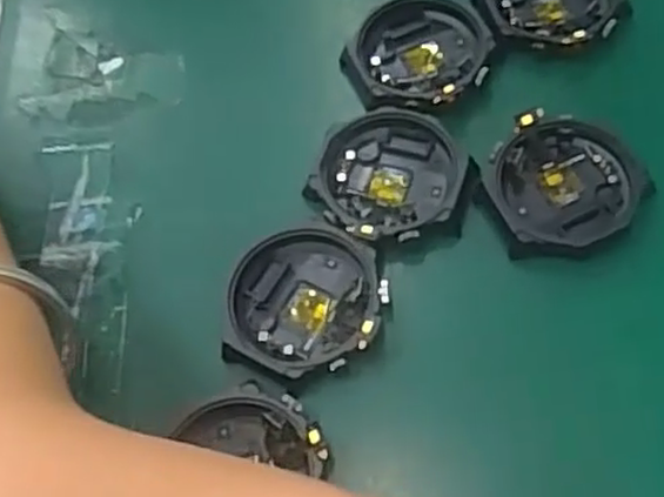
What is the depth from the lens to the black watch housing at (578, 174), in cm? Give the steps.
Opposite edges: (481, 182), (653, 183)
Physical size parallel to the image plane ≈ 5.7 cm
Apparent size = √((653 − 481)² + (183 − 182)²) = 172 px
Focal length ≈ 820 px
Distance from the camera = focal length × physical size ÷ apparent size = 820 × 5.7 ÷ 172 = 27.2 cm
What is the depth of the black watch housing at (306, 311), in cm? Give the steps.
Opposite edges: (227, 298), (388, 298)
Physical size parallel to the image plane ≈ 5.1 cm
Apparent size = 388 − 227 = 161 px
Distance from the camera = focal length × physical size ÷ apparent size = 820 × 5.1 ÷ 161 = 26.0 cm
